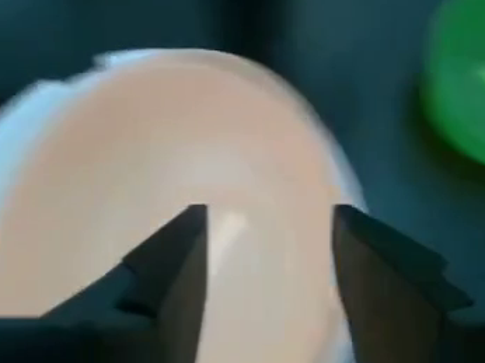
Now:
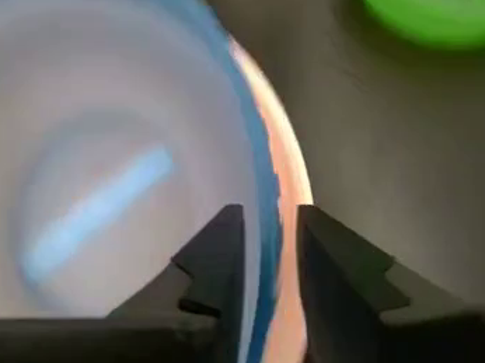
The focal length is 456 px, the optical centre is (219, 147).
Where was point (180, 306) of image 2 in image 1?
on the gripper
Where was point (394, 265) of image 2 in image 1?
on the gripper
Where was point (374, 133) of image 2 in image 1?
[414, 228]
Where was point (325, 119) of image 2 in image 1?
[375, 204]
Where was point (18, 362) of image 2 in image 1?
on the gripper
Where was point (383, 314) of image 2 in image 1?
on the gripper
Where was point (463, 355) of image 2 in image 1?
on the gripper
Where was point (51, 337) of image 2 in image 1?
on the gripper
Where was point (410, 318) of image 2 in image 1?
on the gripper
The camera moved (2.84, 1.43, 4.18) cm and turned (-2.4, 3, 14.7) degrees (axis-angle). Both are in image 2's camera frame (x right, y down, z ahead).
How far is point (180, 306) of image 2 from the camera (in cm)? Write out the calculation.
In image 1: it moves with the camera, so can't triangulate
Depth ≈ 6.1 cm
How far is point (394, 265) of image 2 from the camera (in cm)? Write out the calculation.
In image 1: it moves with the camera, so can't triangulate
Depth ≈ 7.2 cm
